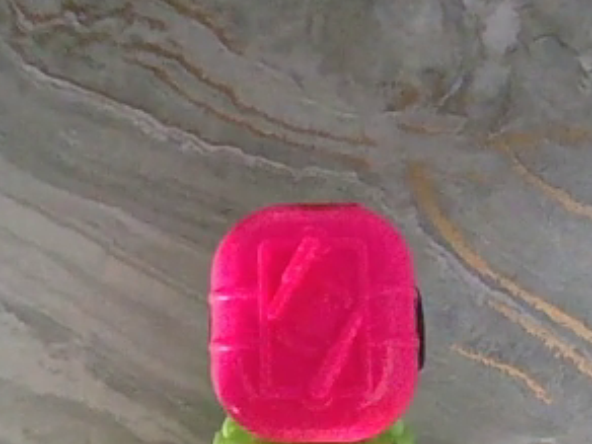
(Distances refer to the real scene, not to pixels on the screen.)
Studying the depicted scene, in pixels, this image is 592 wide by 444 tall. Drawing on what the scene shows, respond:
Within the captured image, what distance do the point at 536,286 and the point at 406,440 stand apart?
3.5cm

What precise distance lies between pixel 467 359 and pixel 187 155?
55mm

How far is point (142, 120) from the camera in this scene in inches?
5.06

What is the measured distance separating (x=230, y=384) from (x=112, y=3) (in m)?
0.07

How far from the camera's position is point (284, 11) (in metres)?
0.13

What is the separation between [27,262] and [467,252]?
71 mm

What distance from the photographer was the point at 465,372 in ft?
0.41

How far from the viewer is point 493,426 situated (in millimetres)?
125

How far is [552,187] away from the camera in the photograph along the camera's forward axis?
0.13 meters

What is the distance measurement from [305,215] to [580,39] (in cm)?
6.4

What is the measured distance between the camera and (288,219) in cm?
9.7

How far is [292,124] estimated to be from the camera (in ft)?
0.42

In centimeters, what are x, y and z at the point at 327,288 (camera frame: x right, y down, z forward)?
(0.4, 0.8, 9.3)

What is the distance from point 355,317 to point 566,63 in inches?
2.55

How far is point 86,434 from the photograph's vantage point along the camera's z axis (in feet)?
0.40

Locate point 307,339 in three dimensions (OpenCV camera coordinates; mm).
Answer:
(1, 14, 91)

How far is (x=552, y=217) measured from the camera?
128mm

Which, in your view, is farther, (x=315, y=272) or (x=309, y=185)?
(x=309, y=185)

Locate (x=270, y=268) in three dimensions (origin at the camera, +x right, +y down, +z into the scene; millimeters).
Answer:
(-3, 6, 93)

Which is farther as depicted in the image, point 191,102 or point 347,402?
point 191,102

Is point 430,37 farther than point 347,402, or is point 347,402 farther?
point 430,37
